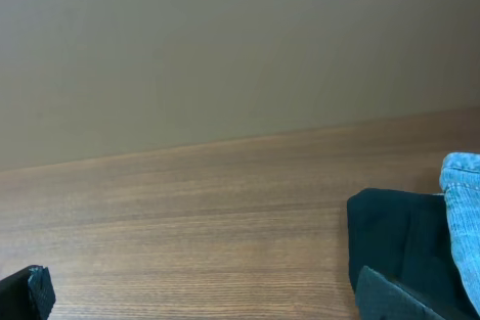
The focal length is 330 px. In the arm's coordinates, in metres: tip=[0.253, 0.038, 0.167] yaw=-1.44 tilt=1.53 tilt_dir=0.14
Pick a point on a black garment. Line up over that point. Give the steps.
Black garment: pixel (399, 240)
Spot straight below the gripper: below the picture
Error right in the picture ≈ 0.142 m
Error up in the picture ≈ 0.159 m
Picture right, in the arm's axes = (cos(yaw), sin(yaw)) = (cos(-1.44), sin(-1.44)) = (0.130, -0.991)
Picture up, in the arm's axes = (-sin(yaw), cos(yaw)) = (0.991, 0.130)
Move = error right × picture right + error up × picture up = 0.142 × (0.130, -0.991) + 0.159 × (0.991, 0.130) = (0.176, -0.120) m
Goal = tip + move = (0.253, 0.038) + (0.176, -0.120) = (0.429, -0.082) m
Distance to move = √(0.176² + (-0.120)²) = 0.213 m
Lined up before the move (within 0.02 m)? 0.213 ≥ 0.02, so no
